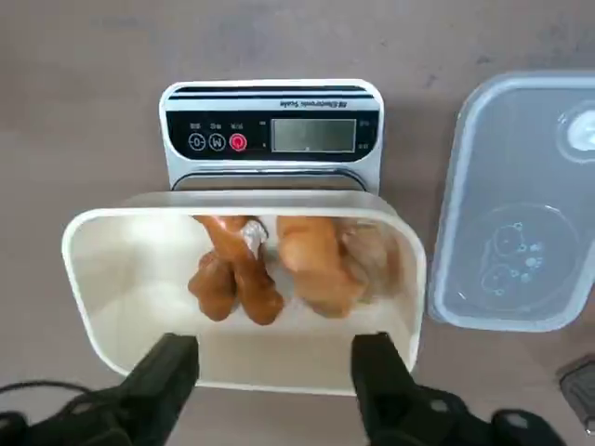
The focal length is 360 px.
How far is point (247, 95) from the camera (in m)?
0.229
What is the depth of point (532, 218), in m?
0.256
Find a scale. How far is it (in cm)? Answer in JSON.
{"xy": [294, 134], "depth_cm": 23.5}
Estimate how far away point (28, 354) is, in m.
0.365
